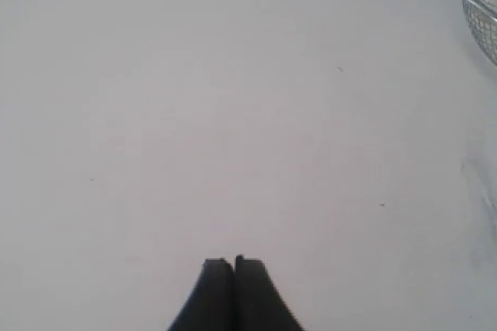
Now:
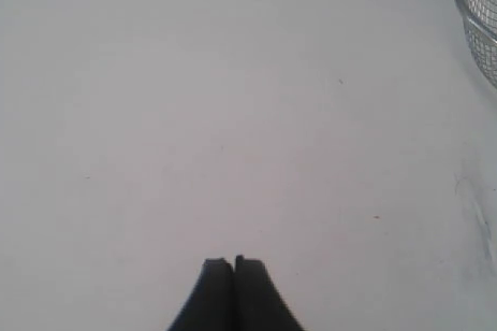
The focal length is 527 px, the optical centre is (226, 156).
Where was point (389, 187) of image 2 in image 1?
[392, 175]
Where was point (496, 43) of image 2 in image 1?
[495, 21]
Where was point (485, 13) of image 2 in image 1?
out of view
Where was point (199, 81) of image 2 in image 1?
[194, 77]
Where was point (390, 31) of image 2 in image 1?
[387, 15]
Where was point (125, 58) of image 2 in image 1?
[119, 58]
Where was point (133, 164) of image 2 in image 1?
[131, 166]
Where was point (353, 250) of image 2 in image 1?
[358, 242]
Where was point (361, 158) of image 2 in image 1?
[362, 147]
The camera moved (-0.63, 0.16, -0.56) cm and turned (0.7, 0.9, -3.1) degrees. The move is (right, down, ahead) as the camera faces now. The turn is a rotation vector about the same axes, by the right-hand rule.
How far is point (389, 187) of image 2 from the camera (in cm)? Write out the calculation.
In image 1: (392, 175)
Lens distortion: small
With the camera's turn undone = (392, 175) rotated by (-0.7, -0.9, 3.1) degrees = (382, 190)
Shift in x = 382 − 389 = -7 px, too small to triangulate
Depth by eye ≈ 33.1 cm
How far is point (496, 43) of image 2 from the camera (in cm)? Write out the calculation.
In image 1: (495, 21)
Lens distortion: small
With the camera's turn undone = (495, 21) rotated by (-0.7, -0.9, 3.1) degrees = (491, 43)
Shift in x = 491 − 496 = -5 px, too small to triangulate
Depth by eye ≈ 33.5 cm
